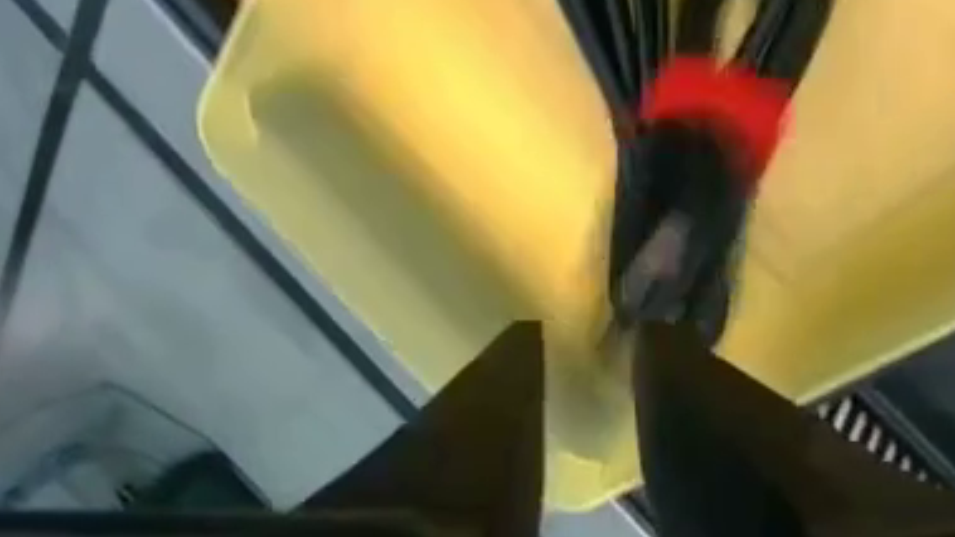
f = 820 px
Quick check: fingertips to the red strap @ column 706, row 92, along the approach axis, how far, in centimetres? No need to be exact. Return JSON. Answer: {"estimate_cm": 12}
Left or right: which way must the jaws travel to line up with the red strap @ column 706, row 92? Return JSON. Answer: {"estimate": "right"}
